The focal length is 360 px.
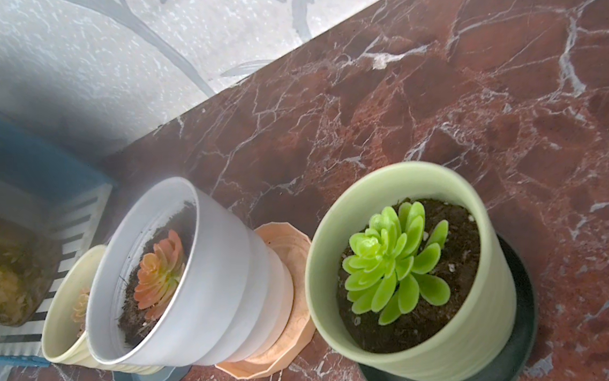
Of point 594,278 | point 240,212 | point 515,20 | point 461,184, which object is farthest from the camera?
point 240,212

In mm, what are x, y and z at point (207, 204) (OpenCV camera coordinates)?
(-64, 11, 260)

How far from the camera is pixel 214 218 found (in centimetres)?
25.7

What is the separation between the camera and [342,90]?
1.401 feet

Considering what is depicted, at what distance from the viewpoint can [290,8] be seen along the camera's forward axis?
533mm

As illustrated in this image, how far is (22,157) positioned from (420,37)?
0.65m

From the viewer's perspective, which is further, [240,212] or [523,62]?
[240,212]

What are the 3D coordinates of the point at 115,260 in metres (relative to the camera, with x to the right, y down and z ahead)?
(-0.155, 0.057, 0.322)

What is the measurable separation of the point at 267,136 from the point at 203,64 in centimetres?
22.2

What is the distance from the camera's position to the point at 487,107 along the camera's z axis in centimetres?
29.5

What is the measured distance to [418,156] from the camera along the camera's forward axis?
0.32 metres

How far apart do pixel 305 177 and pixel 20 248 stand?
1.692ft

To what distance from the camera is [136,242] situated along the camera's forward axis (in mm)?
330

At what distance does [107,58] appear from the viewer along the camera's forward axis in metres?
0.65

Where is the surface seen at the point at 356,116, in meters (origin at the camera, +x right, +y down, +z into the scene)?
(0.058, -0.071, 0.391)

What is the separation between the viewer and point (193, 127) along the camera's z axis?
62.2 centimetres

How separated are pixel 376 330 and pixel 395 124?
0.704 ft

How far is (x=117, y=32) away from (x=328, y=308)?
56.9 centimetres

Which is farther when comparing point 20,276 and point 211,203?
point 20,276

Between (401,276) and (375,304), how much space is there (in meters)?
0.02

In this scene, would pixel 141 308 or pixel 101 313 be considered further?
pixel 101 313

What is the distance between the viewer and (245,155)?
0.49m

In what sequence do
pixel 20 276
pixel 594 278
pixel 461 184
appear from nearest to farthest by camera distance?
pixel 461 184 → pixel 594 278 → pixel 20 276
